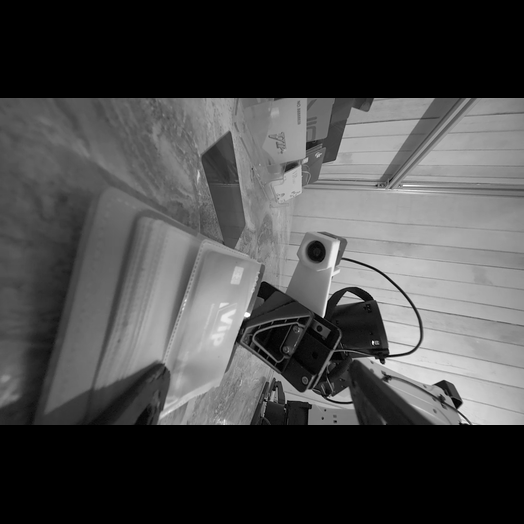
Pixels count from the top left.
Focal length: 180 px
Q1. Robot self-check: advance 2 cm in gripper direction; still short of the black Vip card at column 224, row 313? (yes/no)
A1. Yes

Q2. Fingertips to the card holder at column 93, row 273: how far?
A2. Approximately 7.9 cm

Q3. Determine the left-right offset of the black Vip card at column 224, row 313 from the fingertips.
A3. Left by 1.9 cm

